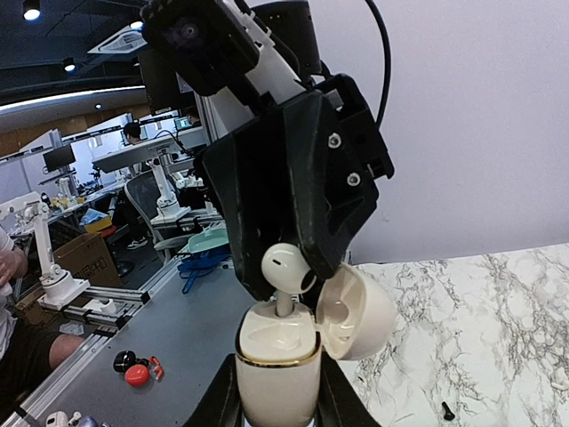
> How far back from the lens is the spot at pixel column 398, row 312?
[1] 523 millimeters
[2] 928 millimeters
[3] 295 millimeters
[1]
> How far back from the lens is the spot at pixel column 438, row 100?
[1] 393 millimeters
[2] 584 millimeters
[2]
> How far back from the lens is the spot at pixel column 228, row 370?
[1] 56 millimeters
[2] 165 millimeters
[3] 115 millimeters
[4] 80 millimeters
[4]
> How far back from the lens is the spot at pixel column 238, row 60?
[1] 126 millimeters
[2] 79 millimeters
[1]
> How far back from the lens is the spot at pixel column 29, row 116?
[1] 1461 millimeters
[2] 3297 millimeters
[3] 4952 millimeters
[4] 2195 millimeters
[2]
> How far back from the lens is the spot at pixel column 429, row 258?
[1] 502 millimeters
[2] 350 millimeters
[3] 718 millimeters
[3]
